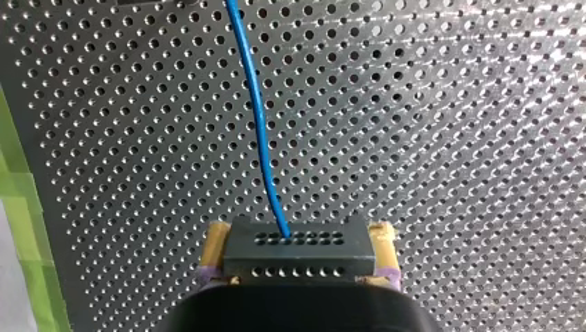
<question>Need depth of the connector seen at [297, 252] from the camera. I need it in mm. Leave out the unit.</question>
<answer>111</answer>
<question>Tell me which of the table seen at [456, 104] and the point at [154, 289] is more distant from the lens.</question>
<answer>point at [154, 289]</answer>
<question>Find the depth of the point at [6, 151]. I need it in mm. Leave out the unit.</question>
<answer>424</answer>
<question>I wonder if the point at [173, 222] is further away from the camera than the point at [94, 15].</question>
<answer>yes</answer>
